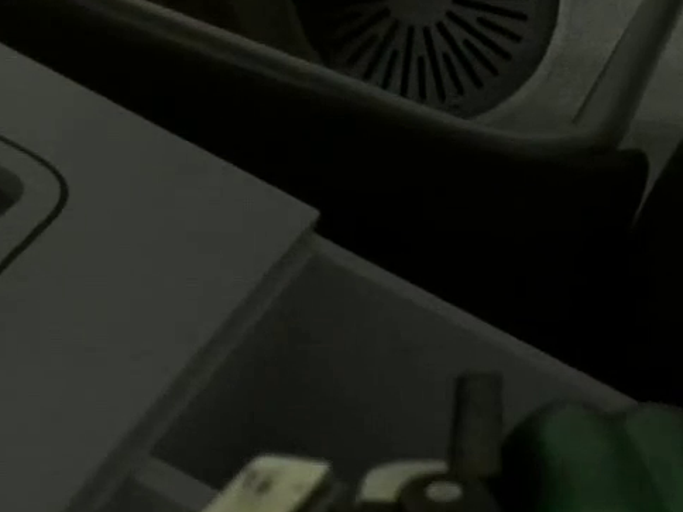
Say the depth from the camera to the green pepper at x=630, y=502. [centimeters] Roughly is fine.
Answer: 13 cm
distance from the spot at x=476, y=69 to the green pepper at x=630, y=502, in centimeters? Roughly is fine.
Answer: 81 cm
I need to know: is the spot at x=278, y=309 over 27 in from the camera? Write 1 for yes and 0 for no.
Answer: 0
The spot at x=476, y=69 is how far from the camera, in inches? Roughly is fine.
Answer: 36 in
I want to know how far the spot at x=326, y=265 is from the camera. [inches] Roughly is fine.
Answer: 14 in
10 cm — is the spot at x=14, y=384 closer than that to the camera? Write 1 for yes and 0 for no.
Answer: 0
